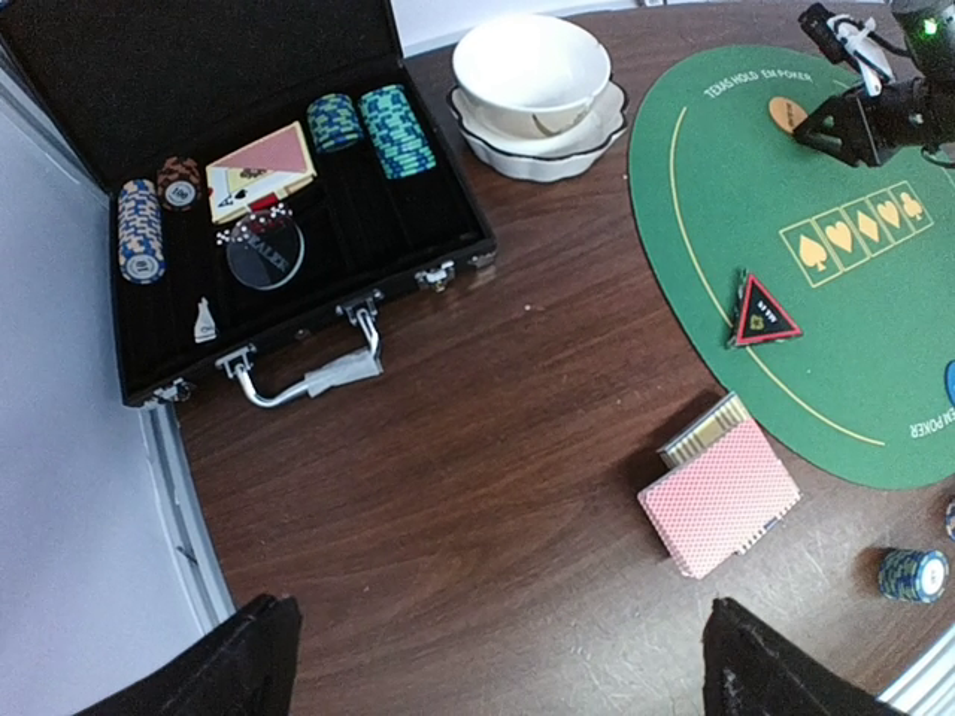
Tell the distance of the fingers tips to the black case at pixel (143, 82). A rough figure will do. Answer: 18 inches
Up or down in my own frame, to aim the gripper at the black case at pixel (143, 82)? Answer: up
